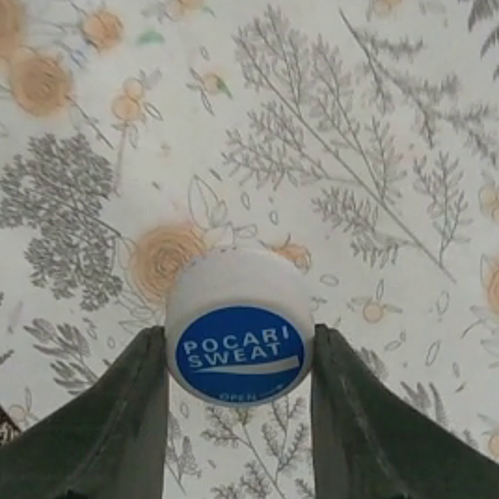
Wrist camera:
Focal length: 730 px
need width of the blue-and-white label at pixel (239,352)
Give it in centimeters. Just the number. 2.3
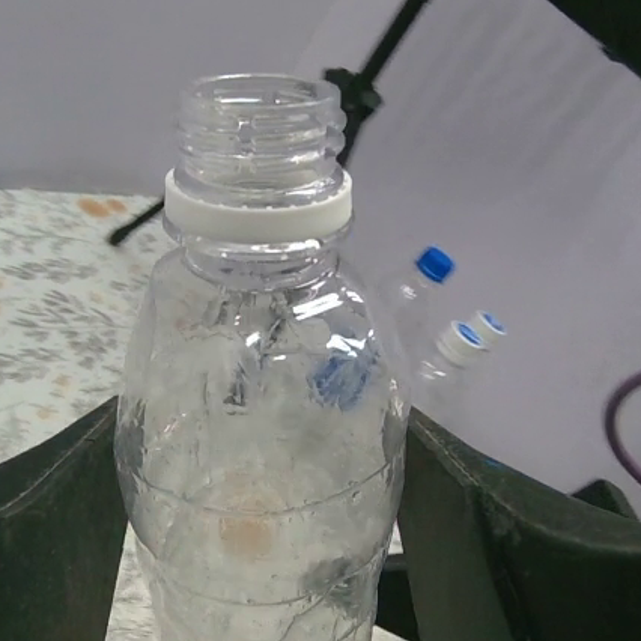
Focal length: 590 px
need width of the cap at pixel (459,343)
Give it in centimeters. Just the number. 3.4
